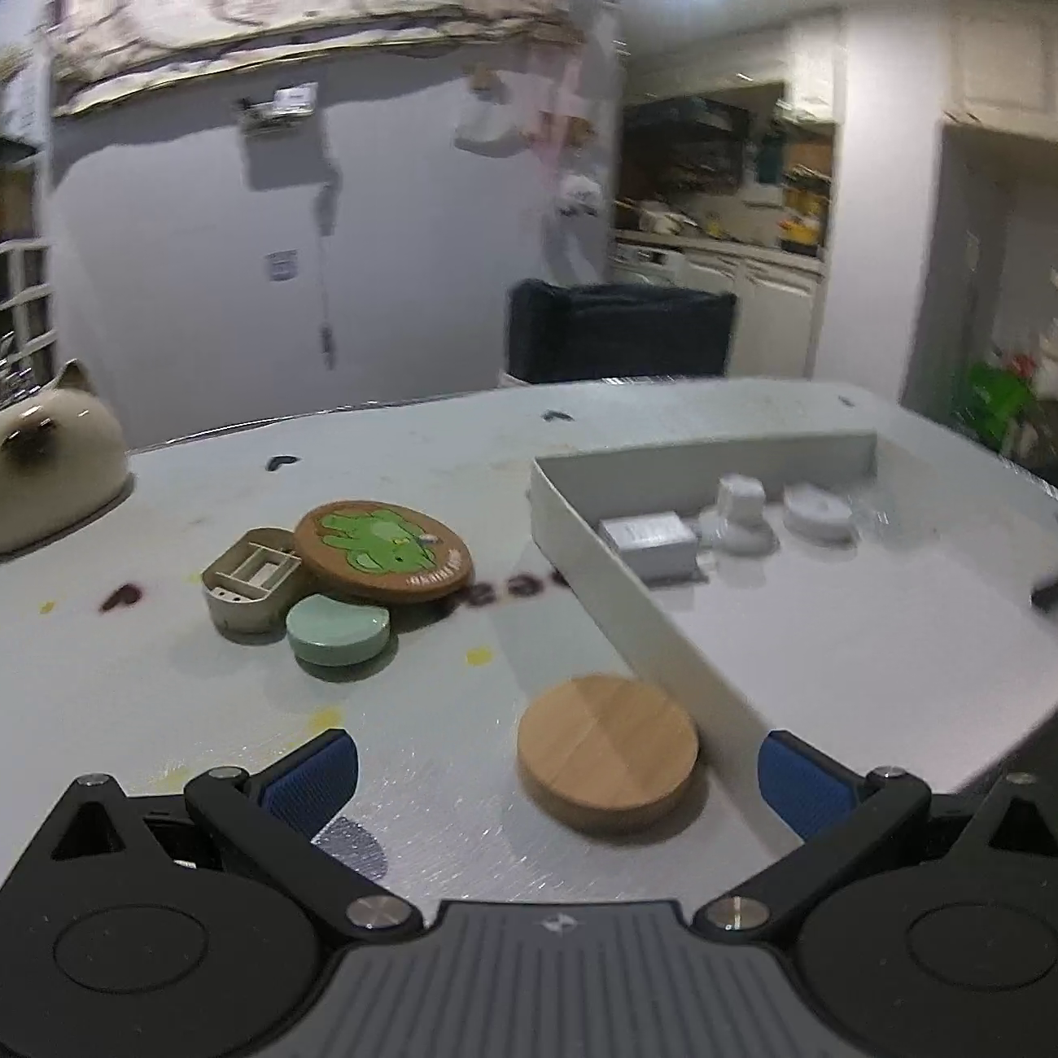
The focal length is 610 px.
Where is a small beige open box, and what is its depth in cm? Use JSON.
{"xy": [250, 578], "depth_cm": 29.6}
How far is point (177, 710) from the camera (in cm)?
22.9
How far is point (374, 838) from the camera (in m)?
0.192
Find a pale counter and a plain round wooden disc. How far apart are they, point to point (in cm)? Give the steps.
Pale counter: pixel (111, 692), depth ~ 23.3 cm
Plain round wooden disc: pixel (607, 752), depth ~ 21.2 cm
Gap across the image ~ 23.3 cm
Depth gap = 23.3 - 21.2 = 2.1 cm
Straight-line distance = sqrt(gap across the image**2 + depth gap**2) = sqrt(23.3**2 + 2.1**2) = 23.4 cm
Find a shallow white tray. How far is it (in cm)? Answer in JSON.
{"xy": [640, 627], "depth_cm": 25.2}
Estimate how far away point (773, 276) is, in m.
1.990
